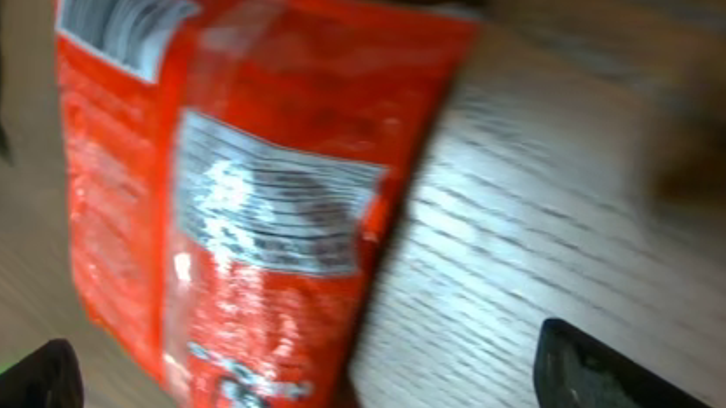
Camera-to-spot at pixel (239, 347) range?
A. 96 mm
B. 140 mm
=> B
Distance of the spot at pixel (582, 335) relative to the spot at pixel (526, 307)?
A. 42 mm
B. 86 mm
C. 173 mm
=> A
Camera distance of the spot at pixel (550, 142)?
A. 118 mm
B. 61 mm
C. 227 mm
D. 32 mm
=> A
